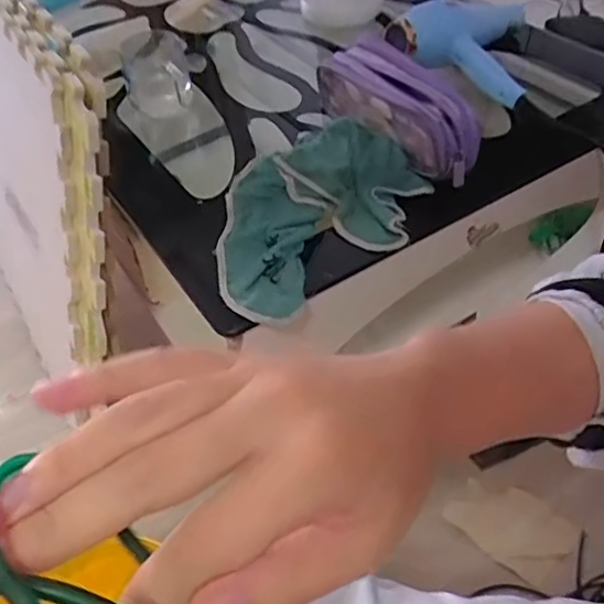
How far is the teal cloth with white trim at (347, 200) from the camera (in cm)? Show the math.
Opposite edges: (223, 300), (420, 174)
Actual size ≈ 24.2 cm
Size in pixels = √((420 − 223)² + (300 − 174)²) = 234 px
Focal length ≈ 650 px
Distance = focal length × actual size / size in pixels = 650 × 24.2 / 234 = 67.2 cm
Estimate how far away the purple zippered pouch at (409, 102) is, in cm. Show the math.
Opposite edges: (321, 64), (476, 162)
Actual size ≈ 20.7 cm
Size in pixels = √((476 − 321)² + (162 − 64)²) = 183 px
Distance = focal length × actual size / size in pixels = 650 × 20.7 / 183 = 73.5 cm
